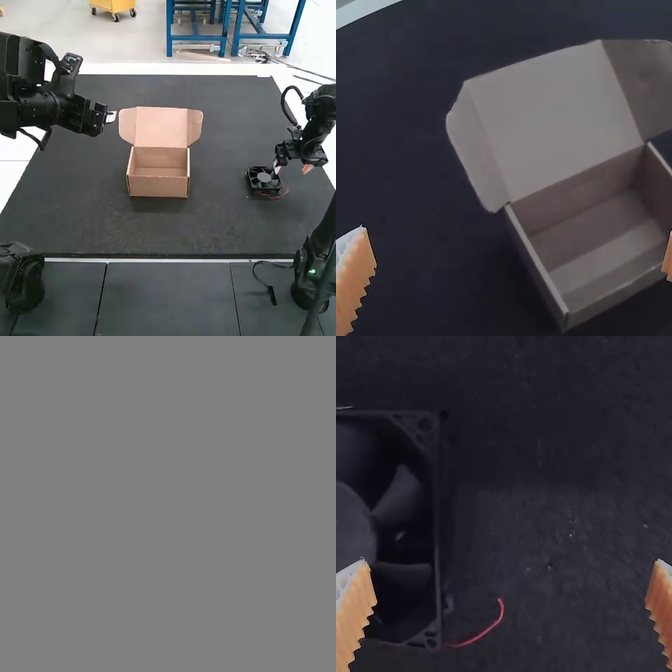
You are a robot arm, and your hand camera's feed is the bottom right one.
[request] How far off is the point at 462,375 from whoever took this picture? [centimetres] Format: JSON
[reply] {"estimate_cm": 14.3}
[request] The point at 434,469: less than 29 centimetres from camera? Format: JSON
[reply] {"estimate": true}
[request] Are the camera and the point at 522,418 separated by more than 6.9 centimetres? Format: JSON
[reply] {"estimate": true}
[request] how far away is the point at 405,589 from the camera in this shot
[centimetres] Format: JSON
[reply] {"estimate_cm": 14.3}
